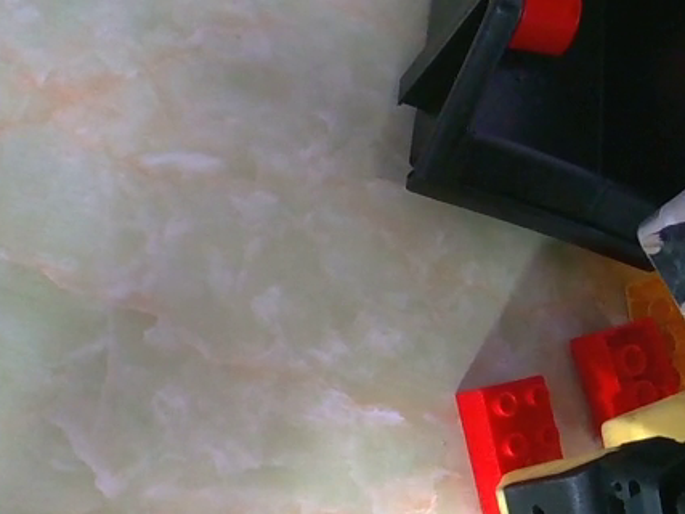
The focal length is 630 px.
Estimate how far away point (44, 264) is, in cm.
21.5
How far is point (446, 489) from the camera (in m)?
0.25
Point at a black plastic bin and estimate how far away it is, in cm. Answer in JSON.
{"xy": [587, 135], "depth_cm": 30.7}
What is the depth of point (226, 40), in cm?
25.4
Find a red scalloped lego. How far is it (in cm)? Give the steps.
Pixel: (509, 424)
Opposite edges: (474, 471), (560, 452)
Size in the image = sqrt((560 - 474)**2 + (471 - 452)**2) = 88 px
Actual size ~ 3.5 cm
Distance = focal length * actual size / size in the image = 630 * 3.5 / 88 = 25.1 cm
